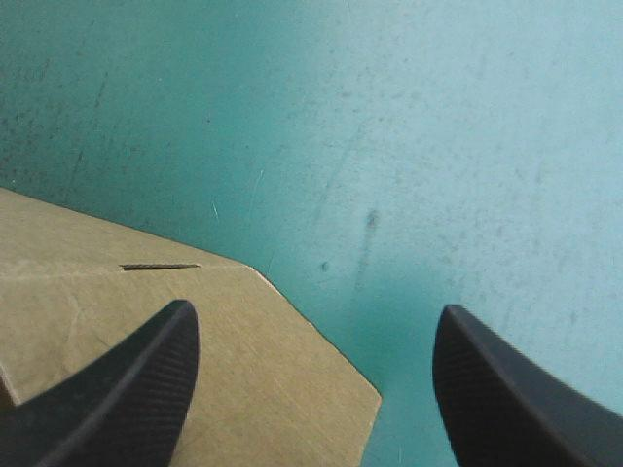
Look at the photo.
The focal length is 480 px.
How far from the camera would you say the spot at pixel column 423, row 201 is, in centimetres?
26.7 cm
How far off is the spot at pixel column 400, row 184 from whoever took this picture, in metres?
0.271 m
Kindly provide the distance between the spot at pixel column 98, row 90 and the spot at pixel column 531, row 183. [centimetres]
27.0 cm
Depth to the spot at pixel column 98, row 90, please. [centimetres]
31.6 cm
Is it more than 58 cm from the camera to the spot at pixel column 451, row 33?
No
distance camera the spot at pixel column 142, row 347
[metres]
0.093 m
